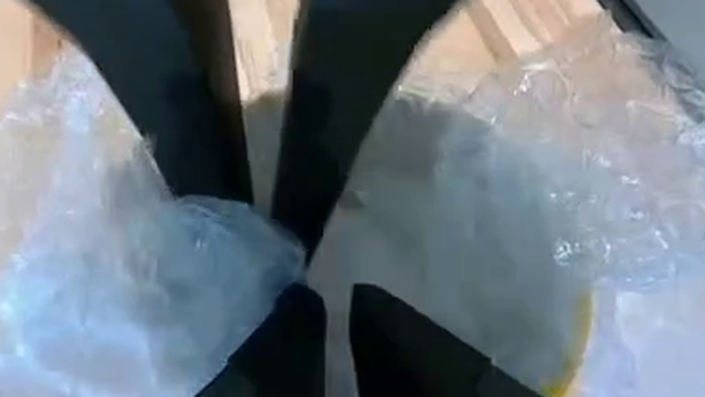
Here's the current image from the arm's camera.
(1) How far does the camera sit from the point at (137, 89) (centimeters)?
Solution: 8.6
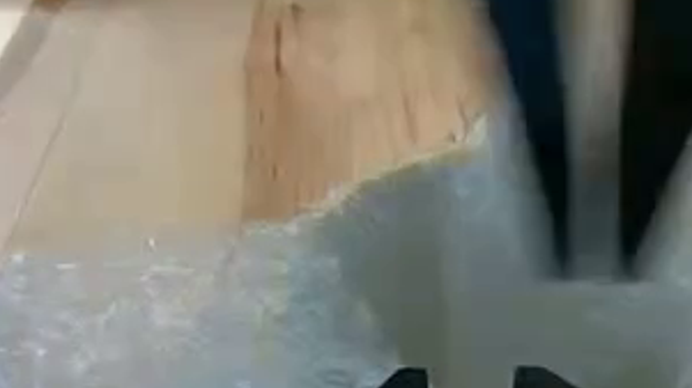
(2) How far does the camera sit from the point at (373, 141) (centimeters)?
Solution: 33.8
